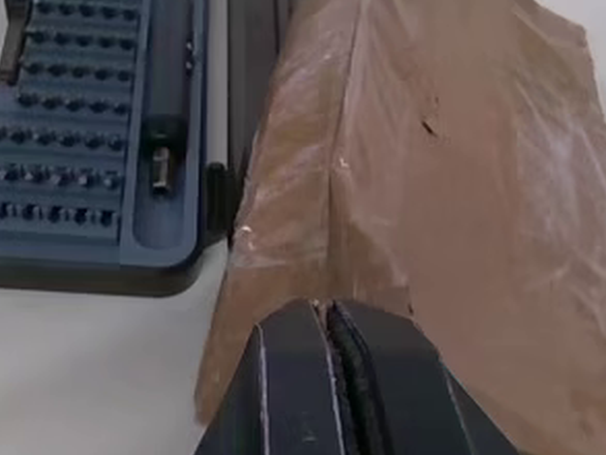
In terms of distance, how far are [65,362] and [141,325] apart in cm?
2.6

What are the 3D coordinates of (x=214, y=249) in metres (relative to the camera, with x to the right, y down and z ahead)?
(-0.029, 0.007, 0.269)

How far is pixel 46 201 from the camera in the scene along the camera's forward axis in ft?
0.84

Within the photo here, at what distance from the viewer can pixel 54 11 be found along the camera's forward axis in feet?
1.02

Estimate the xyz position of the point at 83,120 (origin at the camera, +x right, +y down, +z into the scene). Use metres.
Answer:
(-0.076, -0.037, 0.281)

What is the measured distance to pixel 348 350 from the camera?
0.258 feet

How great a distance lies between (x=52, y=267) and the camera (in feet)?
0.79

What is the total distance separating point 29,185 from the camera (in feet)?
0.85

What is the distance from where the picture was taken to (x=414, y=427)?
0.07 meters

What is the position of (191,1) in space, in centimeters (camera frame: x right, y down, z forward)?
(-4.5, -9.1, 33.1)

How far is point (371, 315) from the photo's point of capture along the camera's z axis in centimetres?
8.2

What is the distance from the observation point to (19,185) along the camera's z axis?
0.849 feet

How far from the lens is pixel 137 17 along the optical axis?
0.31m
